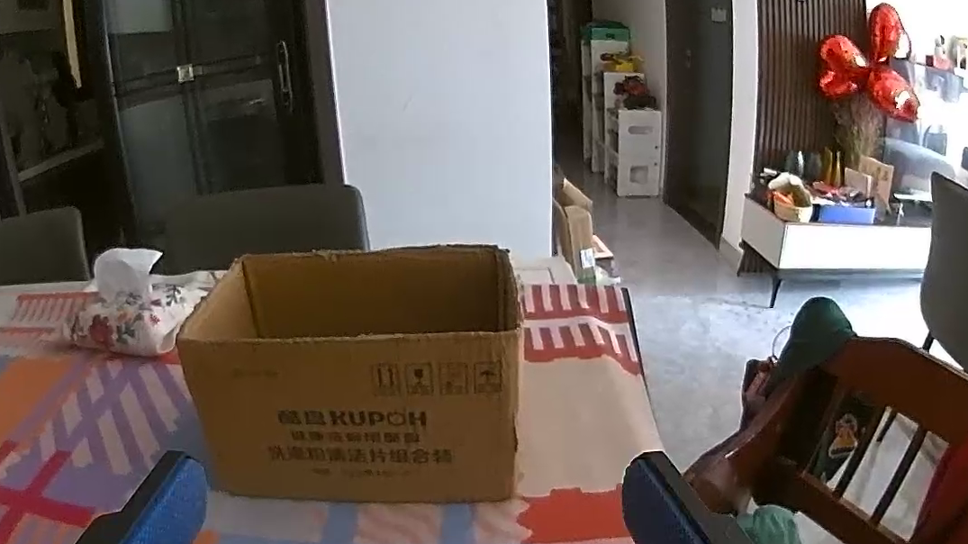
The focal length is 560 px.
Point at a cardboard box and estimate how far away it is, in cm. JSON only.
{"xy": [339, 376], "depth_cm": 35.0}
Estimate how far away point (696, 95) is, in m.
2.930
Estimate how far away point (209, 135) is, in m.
1.656
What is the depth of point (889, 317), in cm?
178.5
